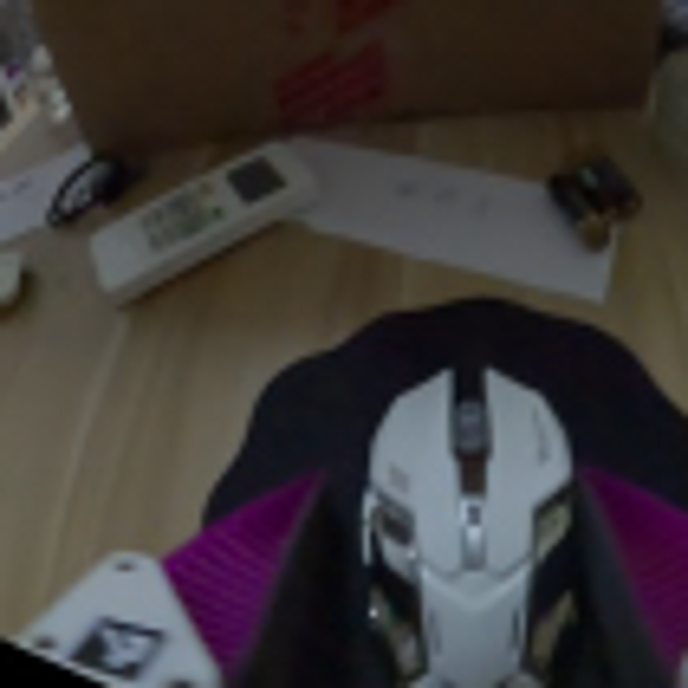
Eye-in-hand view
Where in the image do you see the white mouse, and how far from the camera (in cm)?

457,541, 17 centimeters

distance from camera to the wooden desk at 35,444 (cm)? Roughly is fine. Leave out the unit.

25

